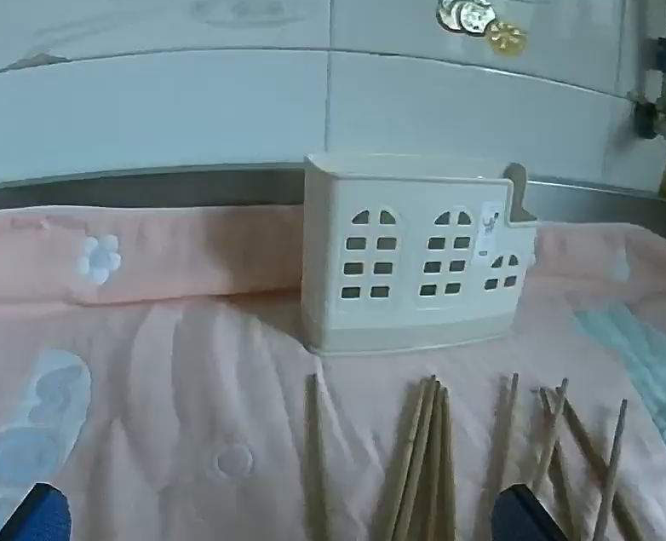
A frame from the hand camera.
Guess how far the cream utensil holder seen at (416, 256) is from the lens.
39 centimetres.
dist the cream utensil holder seen at (416, 256) to the point at (116, 466)?
25 centimetres.
Is the pink towel seen at (148, 473) more than 70 centimetres from where the picture was taken?
No.
What's the range from the camera to the tiled wall seen at (148, 106)?
43 centimetres.
